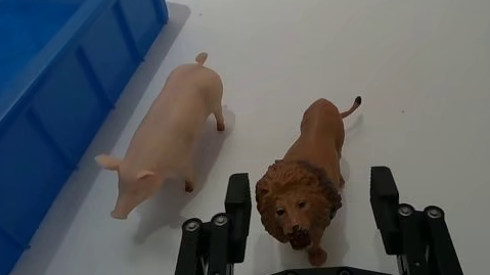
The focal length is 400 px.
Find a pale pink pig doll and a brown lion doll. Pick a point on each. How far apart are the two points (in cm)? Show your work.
Pale pink pig doll: at (161, 147), depth: about 19.5 cm
Brown lion doll: at (297, 193), depth: about 16.5 cm
Gap across the image: about 6.7 cm
Depth gap = 19.5 - 16.5 = 3.0 cm
Distance = sqrt(gap across the image^2 + depth gap^2) = sqrt(6.7^2 + 3.0^2) = 7.3 cm
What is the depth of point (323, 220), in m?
0.165
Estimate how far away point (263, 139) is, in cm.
24.9
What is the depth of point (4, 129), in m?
0.173
